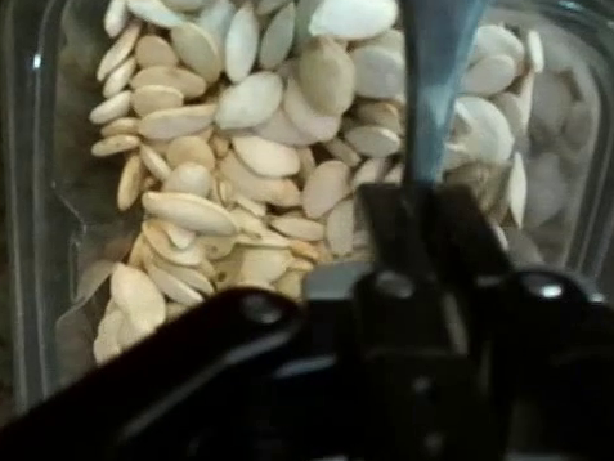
Which is further off, the surface at column 317, row 305 or the surface at column 202, row 12?
surface at column 202, row 12
Checking: how far is the surface at column 570, row 267 from my camera right now? Report lengths in mm. Number only.
216
I need to know if the surface at column 170, row 277 is closer than 540 mm to the camera. (yes/no)
Yes.
Estimate the distance between the camera and the surface at column 297, row 193. Report lengths in mm. Number only.
243
Give an estimate of the distance between the surface at column 297, row 193 and the surface at column 170, row 277. Report lengths in mm. Number only.
41
Between the surface at column 202, row 12 and the surface at column 317, row 305, what's the distance? Report lengths in mm. Number only.
101
In this picture, how far from the camera is the surface at column 149, row 242? Report lengths in mm. Number only.
243
